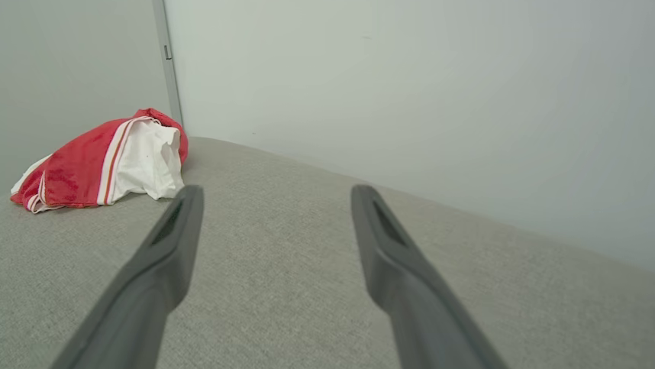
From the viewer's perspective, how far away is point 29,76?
65.6 centimetres

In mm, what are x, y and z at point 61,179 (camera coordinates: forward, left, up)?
(382, 301, 5)

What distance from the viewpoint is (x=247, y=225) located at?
375 mm

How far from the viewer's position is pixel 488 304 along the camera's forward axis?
0.301m

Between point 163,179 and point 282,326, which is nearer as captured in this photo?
point 282,326

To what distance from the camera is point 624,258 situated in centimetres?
54.2

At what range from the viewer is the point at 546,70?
51.3 cm

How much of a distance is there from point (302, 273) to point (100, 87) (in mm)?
746

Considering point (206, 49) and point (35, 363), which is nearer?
point (35, 363)

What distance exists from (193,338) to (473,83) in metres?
0.502

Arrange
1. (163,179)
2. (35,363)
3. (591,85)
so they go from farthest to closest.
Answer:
(591,85) > (163,179) > (35,363)

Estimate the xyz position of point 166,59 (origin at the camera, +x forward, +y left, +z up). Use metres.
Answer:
(0.901, 0.412, 0.324)

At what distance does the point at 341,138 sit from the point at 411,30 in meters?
0.224

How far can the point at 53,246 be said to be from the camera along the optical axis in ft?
1.088

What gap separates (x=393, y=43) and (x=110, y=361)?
0.616 m

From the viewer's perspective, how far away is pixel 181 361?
0.775ft

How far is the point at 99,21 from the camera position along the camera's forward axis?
2.431ft

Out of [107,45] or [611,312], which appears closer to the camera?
[611,312]

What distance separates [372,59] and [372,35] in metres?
0.039

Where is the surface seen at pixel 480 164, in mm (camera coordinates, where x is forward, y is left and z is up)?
(600, -229, 31)

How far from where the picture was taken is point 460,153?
61.0cm

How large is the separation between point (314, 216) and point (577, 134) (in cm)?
37.0

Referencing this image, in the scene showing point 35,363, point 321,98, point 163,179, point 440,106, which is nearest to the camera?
point 35,363
